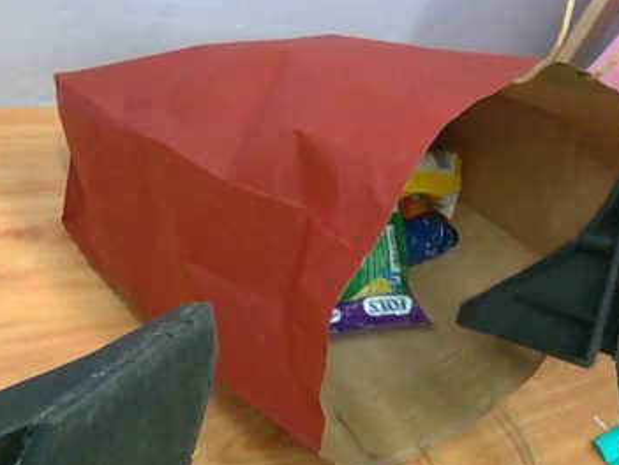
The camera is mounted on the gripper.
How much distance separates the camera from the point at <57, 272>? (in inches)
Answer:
18.7 in
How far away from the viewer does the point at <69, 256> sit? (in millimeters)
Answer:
487 mm
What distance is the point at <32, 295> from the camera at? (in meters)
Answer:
0.456 m
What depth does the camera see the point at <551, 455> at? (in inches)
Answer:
18.9 in
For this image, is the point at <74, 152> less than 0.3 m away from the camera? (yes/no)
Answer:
no
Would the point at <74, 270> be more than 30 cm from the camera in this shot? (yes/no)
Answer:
yes
